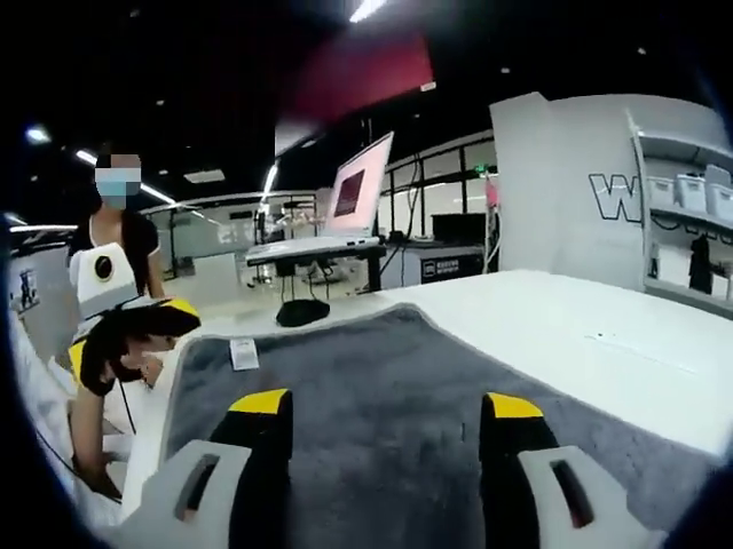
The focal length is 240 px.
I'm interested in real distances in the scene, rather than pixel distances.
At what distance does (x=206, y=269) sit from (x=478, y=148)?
4750mm

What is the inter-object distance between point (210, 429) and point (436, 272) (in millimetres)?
2180

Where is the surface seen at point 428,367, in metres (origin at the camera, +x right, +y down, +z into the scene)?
(0.053, 0.089, 0.245)

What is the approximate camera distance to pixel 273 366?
9.60 inches

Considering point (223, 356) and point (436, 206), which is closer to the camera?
point (223, 356)

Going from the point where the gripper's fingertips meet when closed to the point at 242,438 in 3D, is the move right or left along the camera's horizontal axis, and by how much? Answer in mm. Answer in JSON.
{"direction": "left", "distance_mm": 60}

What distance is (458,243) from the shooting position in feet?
8.463

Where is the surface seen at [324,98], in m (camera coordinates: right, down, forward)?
(-0.144, -0.489, 0.480)

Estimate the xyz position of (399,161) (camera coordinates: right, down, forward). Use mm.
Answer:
(389, -2490, 4395)

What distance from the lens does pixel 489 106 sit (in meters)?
2.122

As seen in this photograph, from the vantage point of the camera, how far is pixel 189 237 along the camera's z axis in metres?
4.070

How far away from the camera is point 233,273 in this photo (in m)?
3.511

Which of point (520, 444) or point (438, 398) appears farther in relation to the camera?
point (438, 398)

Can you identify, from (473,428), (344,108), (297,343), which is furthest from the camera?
(344,108)

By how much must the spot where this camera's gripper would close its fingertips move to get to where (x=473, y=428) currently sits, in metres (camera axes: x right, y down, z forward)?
(0.058, 0.050, 0.018)

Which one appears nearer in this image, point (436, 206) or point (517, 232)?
point (517, 232)

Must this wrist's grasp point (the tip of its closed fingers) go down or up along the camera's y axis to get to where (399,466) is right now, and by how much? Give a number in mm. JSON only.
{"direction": "down", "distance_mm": 59}

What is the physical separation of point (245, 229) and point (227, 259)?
147.8cm

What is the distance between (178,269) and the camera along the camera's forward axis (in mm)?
4007

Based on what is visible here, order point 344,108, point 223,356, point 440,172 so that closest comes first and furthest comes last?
point 223,356 → point 344,108 → point 440,172

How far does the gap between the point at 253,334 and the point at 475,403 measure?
1.058 ft

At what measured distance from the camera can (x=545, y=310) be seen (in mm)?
403

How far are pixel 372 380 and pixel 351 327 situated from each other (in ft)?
0.436

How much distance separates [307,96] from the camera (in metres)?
0.525

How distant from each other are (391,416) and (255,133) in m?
3.966

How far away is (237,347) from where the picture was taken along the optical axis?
0.767 ft

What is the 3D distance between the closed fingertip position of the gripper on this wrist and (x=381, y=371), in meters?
0.119
